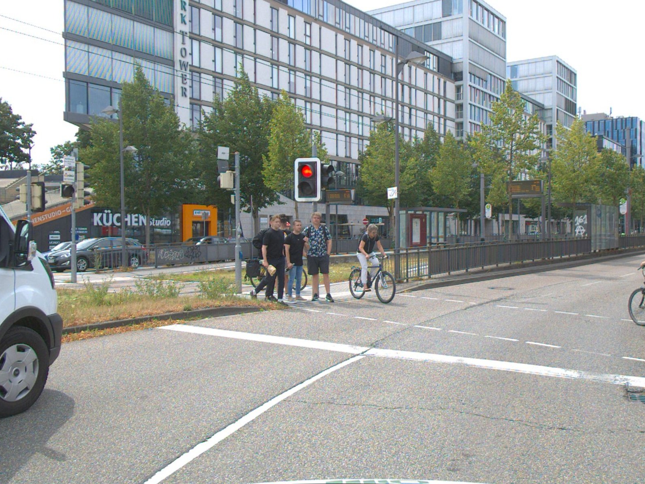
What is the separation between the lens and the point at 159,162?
39.5 metres

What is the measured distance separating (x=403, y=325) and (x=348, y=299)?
4.03 m

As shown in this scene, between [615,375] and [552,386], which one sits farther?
[615,375]

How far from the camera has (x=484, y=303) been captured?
14.7 meters

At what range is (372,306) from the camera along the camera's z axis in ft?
44.7

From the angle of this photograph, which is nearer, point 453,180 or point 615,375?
point 615,375

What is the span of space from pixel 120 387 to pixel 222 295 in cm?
653

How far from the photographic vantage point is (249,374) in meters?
6.71

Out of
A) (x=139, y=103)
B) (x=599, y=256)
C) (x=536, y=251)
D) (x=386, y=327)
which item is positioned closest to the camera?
(x=386, y=327)

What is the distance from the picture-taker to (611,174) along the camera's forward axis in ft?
138

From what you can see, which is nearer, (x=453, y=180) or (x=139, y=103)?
(x=139, y=103)

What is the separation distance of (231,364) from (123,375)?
1202mm

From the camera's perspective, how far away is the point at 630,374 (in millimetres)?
7239

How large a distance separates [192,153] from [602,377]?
121 ft

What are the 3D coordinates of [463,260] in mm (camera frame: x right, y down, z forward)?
(4779, 604, 21930)

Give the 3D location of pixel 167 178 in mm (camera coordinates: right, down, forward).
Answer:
(-9311, -3653, 39417)

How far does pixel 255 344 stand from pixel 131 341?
161cm

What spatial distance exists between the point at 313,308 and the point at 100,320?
14.8 feet

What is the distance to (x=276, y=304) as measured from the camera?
12924 mm

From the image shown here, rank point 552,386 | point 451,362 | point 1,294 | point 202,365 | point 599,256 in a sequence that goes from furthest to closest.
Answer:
1. point 599,256
2. point 451,362
3. point 202,365
4. point 552,386
5. point 1,294

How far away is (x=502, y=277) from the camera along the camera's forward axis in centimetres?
2268

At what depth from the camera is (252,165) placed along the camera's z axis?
154 feet

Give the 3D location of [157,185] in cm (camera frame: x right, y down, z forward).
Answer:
(-1049, -344, 4165)
